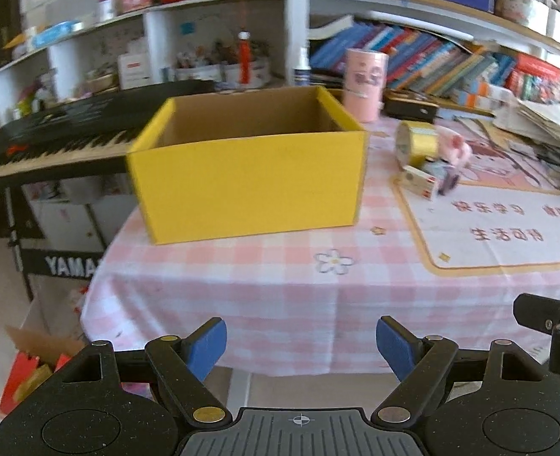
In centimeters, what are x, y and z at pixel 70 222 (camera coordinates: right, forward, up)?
(-88.0, 111.1, 3.5)

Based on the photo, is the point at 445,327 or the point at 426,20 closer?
the point at 445,327

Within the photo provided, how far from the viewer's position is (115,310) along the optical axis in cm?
34.5

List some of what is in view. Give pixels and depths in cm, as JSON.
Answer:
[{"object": "gold tape roll", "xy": [418, 147], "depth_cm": 42.0}, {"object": "pink plush pig", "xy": [456, 148], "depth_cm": 42.2}, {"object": "open yellow cardboard box", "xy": [246, 182], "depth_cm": 30.8}, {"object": "black keyboard", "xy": [56, 131], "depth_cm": 67.3}, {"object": "pink checked tablecloth", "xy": [283, 275], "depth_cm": 30.5}]

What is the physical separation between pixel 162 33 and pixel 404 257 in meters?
0.91

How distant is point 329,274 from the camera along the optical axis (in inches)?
11.96

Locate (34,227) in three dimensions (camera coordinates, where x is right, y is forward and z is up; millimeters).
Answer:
(-1431, 1426, 27)

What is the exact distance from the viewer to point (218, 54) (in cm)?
84.1

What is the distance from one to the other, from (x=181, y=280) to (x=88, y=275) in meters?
0.81

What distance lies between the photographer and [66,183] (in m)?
0.98

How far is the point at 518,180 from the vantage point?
1.537ft

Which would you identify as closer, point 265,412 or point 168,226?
point 265,412

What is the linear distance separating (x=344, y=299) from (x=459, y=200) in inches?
9.97

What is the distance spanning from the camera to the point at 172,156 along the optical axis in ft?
0.92

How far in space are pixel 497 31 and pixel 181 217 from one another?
110.6cm

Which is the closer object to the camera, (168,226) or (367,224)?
(168,226)

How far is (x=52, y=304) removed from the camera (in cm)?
104.9

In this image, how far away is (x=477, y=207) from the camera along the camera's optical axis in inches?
15.55
